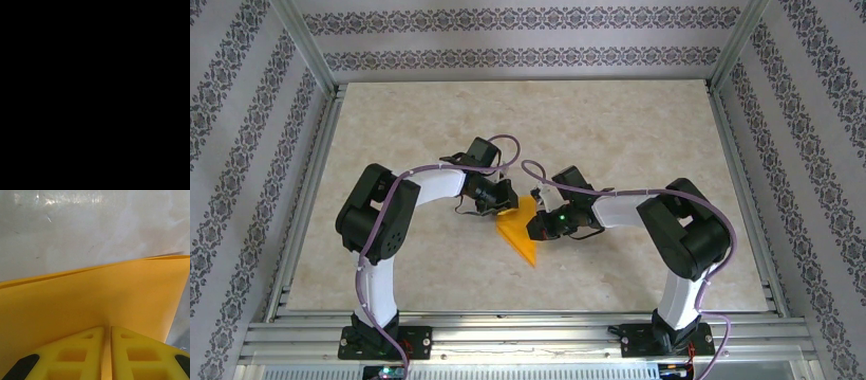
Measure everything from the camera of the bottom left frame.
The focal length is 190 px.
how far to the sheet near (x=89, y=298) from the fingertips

Around 27 mm to the sheet near (x=89, y=298).

